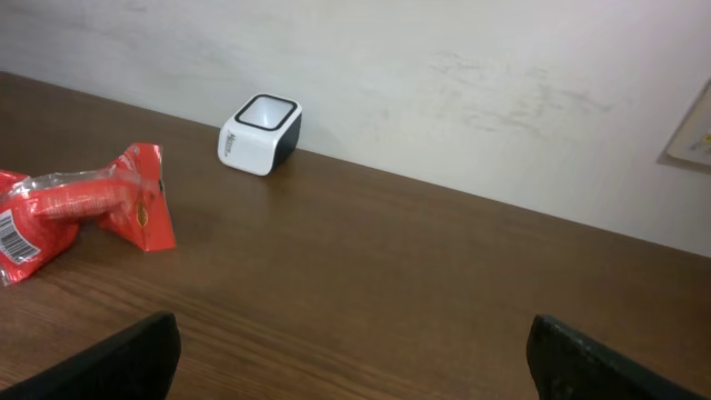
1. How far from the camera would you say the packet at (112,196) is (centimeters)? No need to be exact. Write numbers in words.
Thirty-one centimetres.
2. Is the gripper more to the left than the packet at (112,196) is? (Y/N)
N.
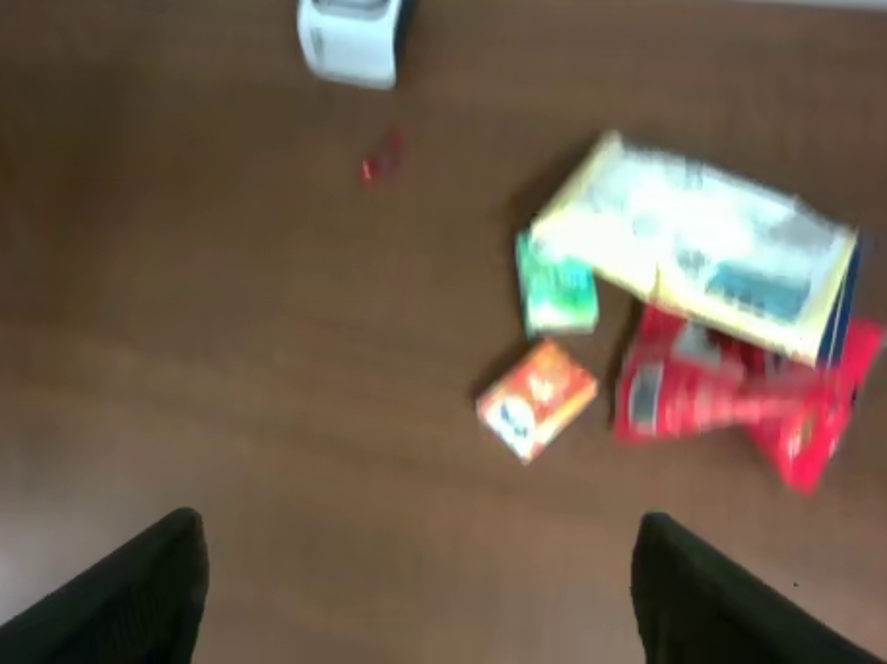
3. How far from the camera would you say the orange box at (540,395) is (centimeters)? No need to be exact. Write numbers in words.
Forty-five centimetres.
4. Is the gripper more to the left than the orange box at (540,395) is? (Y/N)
Y.
